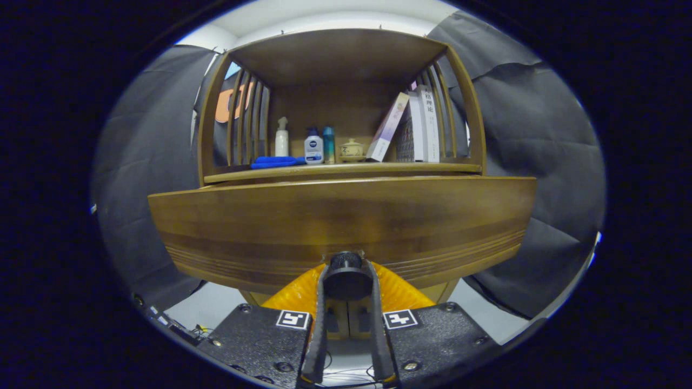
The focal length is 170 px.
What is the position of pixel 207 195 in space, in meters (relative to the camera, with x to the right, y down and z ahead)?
(-0.142, -0.002, 0.128)

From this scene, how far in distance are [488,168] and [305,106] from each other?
37.43 inches

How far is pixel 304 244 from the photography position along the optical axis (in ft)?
0.471

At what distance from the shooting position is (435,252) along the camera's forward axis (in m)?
0.153

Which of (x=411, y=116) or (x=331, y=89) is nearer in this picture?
(x=411, y=116)

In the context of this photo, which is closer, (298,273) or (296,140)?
(298,273)

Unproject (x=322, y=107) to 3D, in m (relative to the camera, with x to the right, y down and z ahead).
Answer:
(-0.111, -0.400, 0.587)

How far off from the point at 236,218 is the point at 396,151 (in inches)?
21.87

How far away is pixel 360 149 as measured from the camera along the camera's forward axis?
1.838 feet

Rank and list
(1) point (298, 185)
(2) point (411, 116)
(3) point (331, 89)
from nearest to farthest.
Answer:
(1) point (298, 185), (2) point (411, 116), (3) point (331, 89)

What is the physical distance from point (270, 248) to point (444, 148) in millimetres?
465

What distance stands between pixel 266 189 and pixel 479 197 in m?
0.202

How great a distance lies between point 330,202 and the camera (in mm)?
134

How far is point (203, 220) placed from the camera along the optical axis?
0.448 ft

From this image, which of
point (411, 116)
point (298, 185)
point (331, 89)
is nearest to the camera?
point (298, 185)

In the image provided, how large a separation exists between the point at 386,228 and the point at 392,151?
51.4 centimetres

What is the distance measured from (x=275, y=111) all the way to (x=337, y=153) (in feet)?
1.108

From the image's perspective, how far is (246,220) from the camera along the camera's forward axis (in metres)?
0.136

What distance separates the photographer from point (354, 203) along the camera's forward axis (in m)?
0.136

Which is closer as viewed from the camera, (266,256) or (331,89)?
(266,256)

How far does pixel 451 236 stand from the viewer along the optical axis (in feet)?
0.495

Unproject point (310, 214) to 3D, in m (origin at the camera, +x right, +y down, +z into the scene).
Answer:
(-0.032, 0.016, 0.136)

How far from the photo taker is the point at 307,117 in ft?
1.958
